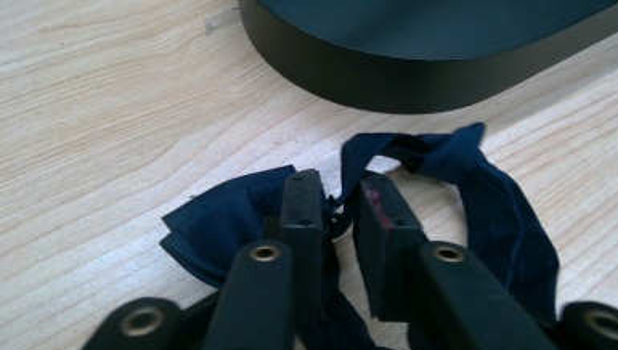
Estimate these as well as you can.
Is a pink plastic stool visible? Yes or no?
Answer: No.
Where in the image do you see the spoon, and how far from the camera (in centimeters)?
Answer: I can't find the spoon in this picture.
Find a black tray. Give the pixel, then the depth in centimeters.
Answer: (443, 52), 11.7 centimetres
